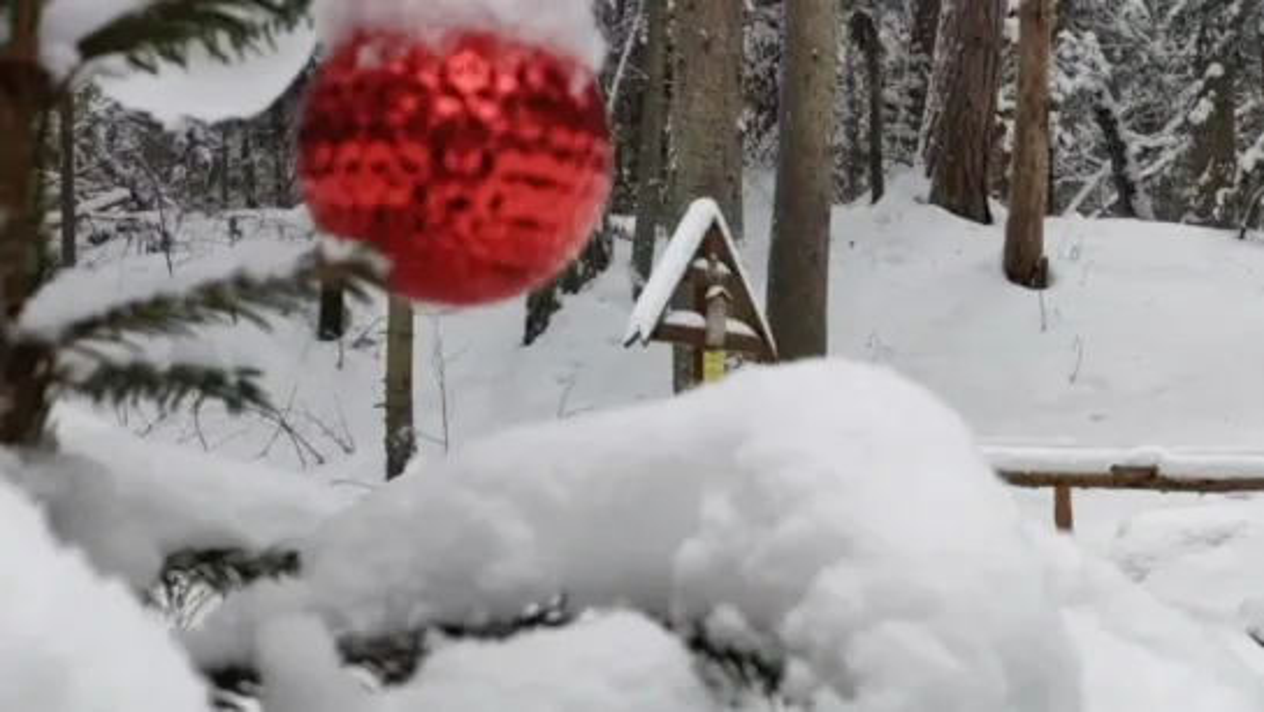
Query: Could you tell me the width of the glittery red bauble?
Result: It's about 8.0 cm across.
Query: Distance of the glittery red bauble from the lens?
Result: Approximately 58.8 cm.
